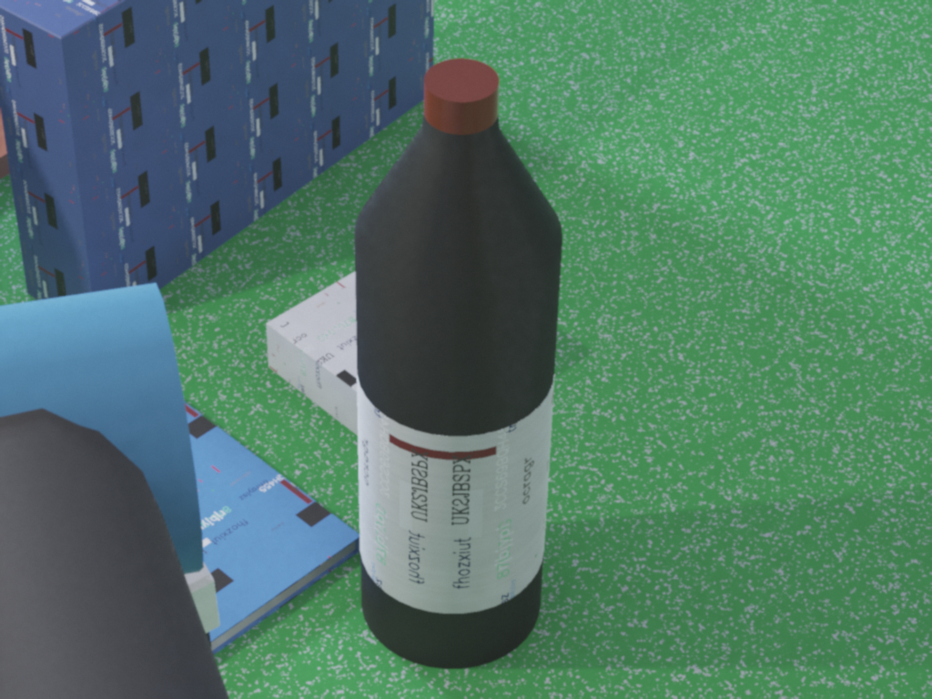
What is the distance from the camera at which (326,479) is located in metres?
1.184

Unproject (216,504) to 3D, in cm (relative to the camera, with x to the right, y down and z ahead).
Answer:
(-12.6, 7.8, 115.4)

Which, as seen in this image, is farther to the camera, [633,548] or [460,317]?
[633,548]

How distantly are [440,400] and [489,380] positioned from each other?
23 millimetres

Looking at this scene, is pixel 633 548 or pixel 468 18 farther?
pixel 468 18

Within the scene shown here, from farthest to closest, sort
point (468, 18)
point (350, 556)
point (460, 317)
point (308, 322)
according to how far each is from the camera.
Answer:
point (468, 18), point (308, 322), point (350, 556), point (460, 317)

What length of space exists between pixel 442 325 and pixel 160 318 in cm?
25.8

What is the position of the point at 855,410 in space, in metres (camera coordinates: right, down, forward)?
(0.209, 0.032, 1.230)

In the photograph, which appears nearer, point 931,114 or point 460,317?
point 460,317

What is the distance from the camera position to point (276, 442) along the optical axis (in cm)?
120.3

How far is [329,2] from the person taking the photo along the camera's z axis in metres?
1.301

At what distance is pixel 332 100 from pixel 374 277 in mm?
417

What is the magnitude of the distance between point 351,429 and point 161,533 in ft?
1.814

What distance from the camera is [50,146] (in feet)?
3.902

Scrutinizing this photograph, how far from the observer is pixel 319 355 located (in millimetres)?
1205

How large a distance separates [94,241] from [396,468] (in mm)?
291

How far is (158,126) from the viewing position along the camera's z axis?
48.20 inches

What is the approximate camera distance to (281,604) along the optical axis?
44.04 inches

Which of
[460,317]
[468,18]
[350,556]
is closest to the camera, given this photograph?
[460,317]

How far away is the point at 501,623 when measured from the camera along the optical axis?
108.1 centimetres

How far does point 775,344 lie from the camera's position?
1268mm

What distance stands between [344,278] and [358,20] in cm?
17.2

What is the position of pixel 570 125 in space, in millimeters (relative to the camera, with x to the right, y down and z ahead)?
(64, -138, 1414)
